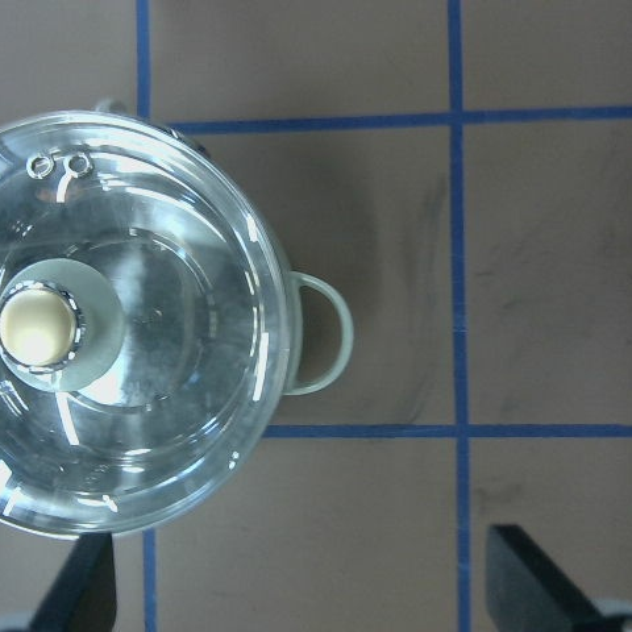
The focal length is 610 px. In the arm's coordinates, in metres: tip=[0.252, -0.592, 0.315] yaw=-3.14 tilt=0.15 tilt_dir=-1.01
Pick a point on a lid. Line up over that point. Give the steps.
Lid: at (84, 336)
Spot straight below the gripper: (301, 405)
Offset right in the picture ≈ -0.106 m
Offset up in the picture ≈ 0.055 m
Picture right, in the arm's axes = (cos(yaw), sin(yaw)) = (cos(-3.14), sin(-3.14)) = (-1.000, -0.002)
Picture up, in the arm's axes = (-sin(yaw), cos(yaw)) = (0.002, -1.000)
Move = offset right × picture right + offset up × picture up = -0.106 × (-1.000, -0.002) + 0.055 × (0.002, -1.000) = (0.106, -0.055) m
Target = tip + move = (0.252, -0.592) + (0.106, -0.055) = (0.358, -0.647) m
Length of the move = √(0.106² + (-0.055)²) = 0.119 m
Lined up already (within 0.02 m)? 0.119 ≥ 0.02, so no
